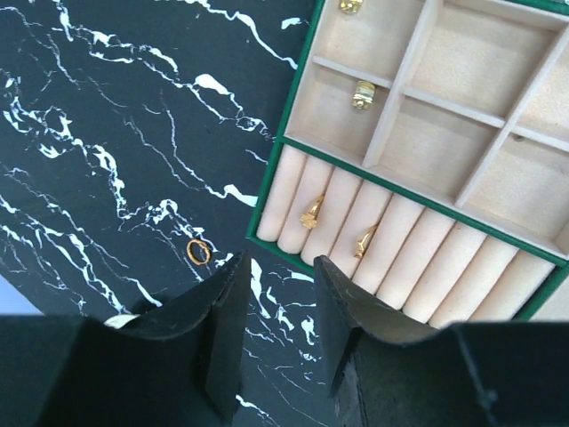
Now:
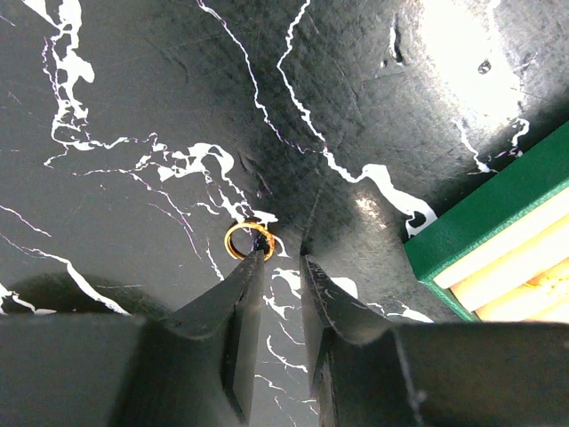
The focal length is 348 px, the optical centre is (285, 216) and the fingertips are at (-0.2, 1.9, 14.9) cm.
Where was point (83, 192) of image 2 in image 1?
[133, 239]
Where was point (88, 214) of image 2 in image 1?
[138, 251]
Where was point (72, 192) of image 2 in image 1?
[130, 241]
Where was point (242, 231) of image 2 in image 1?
[194, 245]
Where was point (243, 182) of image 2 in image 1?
[183, 214]
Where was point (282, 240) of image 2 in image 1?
[211, 242]
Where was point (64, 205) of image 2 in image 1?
[129, 248]
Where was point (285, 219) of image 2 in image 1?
[207, 228]
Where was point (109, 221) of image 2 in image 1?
[145, 252]
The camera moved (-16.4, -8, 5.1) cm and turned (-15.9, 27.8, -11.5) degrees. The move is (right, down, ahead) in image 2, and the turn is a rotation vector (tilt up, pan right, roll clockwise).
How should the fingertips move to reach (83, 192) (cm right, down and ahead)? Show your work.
Same point in image 1: (133, 239)
Lens distortion: small
Corrected for the turn = (133, 239) rotated by (15.9, -27.8, 11.5) degrees = (-156, 55)
Shift in x = -156 - 83 = -239 px
Pixels from centre = -156 - 285 = -441 px
Depth = (focal length * move right - pixels from centre * move ahead) / shift = (348 * (-16.4) - (-441) * 5.1) / (-239) = (-5707.2 - (-2249.1)) / (-239) = -3458.1 / (-239) = 14.5 cm
Right of the camera = (x - centre x) * depth / focal length = (83 - 285) * 14.5 / 348 = -8.4 cm
Down from the camera = (y - centre y) * depth / focal length = (192 - 216) * 14.5 / 348 = -1.0 cm
From the fingertips = (right, down, depth) - fingertips = (-8.4, -1.0, 14.5) - (-0.2, 1.9, 14.9) = (-8.2, -2.9, -0.4) cm
Would the fingertips close on that exact spot? no
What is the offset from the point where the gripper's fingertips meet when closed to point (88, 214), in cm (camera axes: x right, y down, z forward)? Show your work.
Same point in image 1: (138, 251)
Lens distortion: small
Corrected for the turn = (138, 251) rotated by (15.9, -27.8, 11.5) degrees = (-145, 77)
Shift in x = -145 - 88 = -233 px
Pixels from centre = -145 - 285 = -430 px
Depth = (focal length * move right - pixels from centre * move ahead) / shift = (348 * (-16.4) - (-430) * 5.1) / (-233) = (-5707.2 - (-2193)) / (-233) = -3514.2 / (-233) = 15.1 cm
Right of the camera ≈ -8.7 cm
Down from the camera ≈ -0.1 cm
From the fingertips = (right, down, depth) - fingertips = (-8.7, -0.1, 15.1) - (-0.2, 1.9, 14.9) = (-8.5, -2.0, 0.2) cm
Would the fingertips close on that exact spot? no
